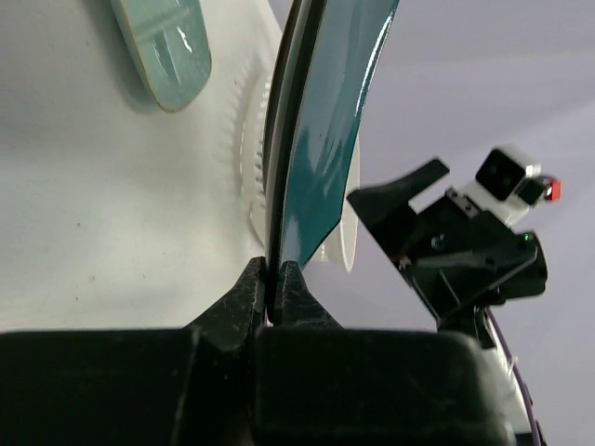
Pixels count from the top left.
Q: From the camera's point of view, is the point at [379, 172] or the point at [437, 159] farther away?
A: the point at [379, 172]
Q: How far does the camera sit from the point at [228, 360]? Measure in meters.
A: around 0.057 m
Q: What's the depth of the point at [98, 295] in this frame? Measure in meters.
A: around 0.293 m
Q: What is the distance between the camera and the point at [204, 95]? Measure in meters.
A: around 0.456 m
